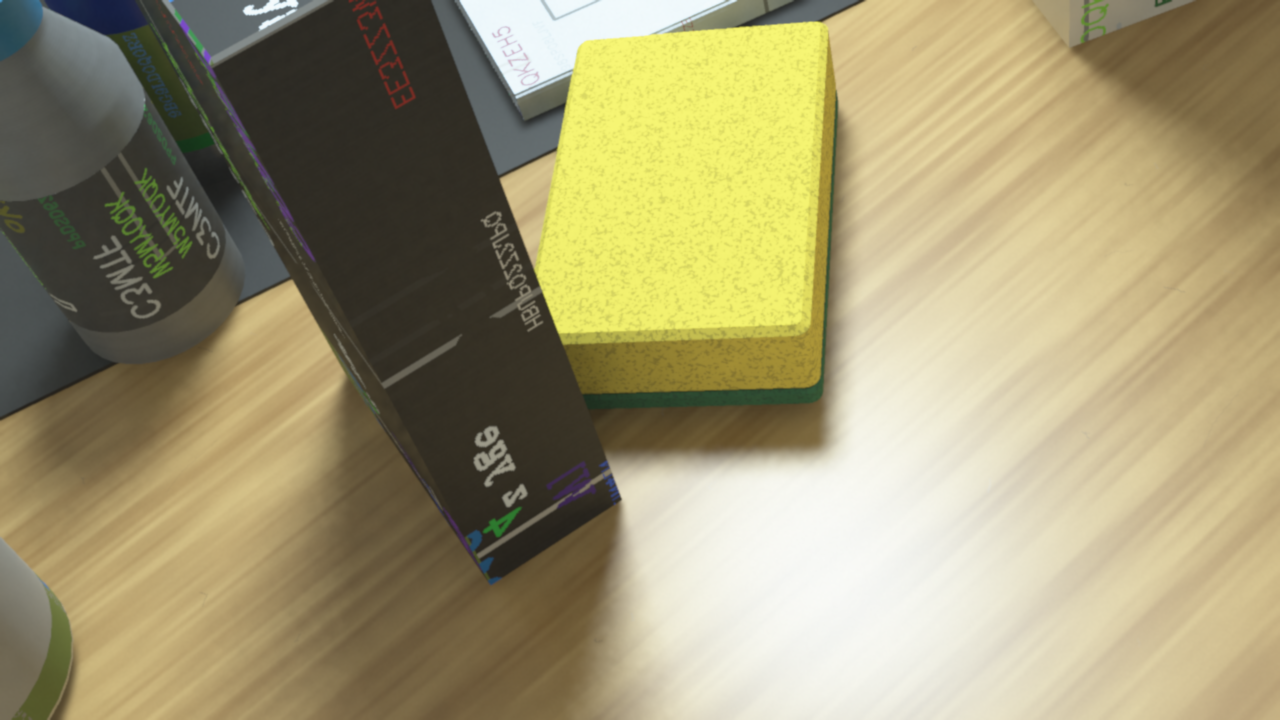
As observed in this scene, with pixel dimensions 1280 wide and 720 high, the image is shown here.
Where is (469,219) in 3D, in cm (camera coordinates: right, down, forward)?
(-3.4, -2.8, 32.5)

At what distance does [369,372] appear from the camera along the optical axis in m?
0.357

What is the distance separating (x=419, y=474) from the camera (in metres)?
0.410

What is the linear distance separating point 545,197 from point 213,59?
219mm

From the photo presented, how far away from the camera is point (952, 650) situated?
1.220 ft

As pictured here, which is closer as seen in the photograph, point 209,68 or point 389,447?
point 209,68

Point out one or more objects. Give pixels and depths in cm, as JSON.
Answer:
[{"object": "sponge", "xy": [695, 217], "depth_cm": 42.5}]

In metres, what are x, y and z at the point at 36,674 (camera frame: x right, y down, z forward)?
(-0.146, 0.076, 0.397)

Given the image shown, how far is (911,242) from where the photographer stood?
1.469 ft

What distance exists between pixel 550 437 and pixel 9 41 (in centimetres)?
16.5

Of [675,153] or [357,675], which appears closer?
[357,675]

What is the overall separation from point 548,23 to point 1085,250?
185mm

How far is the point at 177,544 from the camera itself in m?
0.435

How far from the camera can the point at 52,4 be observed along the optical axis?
1.533ft

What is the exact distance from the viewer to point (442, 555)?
0.416 meters

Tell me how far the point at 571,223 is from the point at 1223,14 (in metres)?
0.204

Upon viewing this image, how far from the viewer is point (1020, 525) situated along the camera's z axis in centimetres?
38.8
